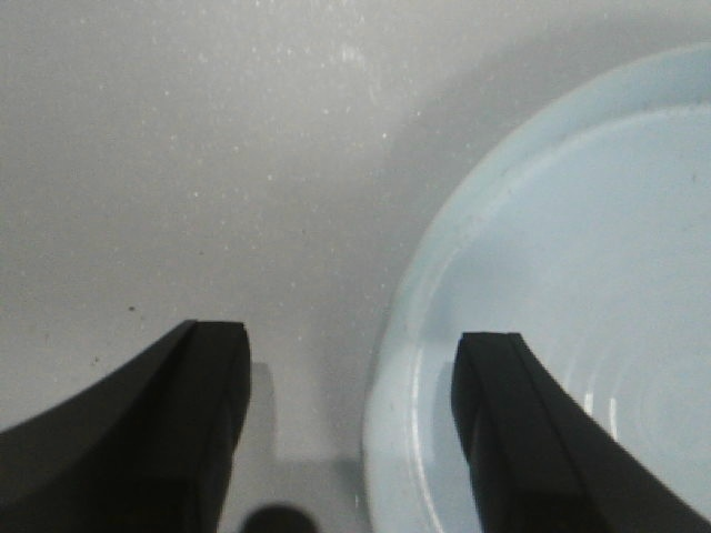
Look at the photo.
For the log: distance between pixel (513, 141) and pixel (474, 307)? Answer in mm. Straight line: 44 mm.
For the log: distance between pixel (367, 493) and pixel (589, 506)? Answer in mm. Straight line: 77 mm.
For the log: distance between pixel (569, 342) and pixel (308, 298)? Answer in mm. Straight line: 70 mm.
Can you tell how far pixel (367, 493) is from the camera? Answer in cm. The depth is 13 cm.
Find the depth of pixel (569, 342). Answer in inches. About 6 in.
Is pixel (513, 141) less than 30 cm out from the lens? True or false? true
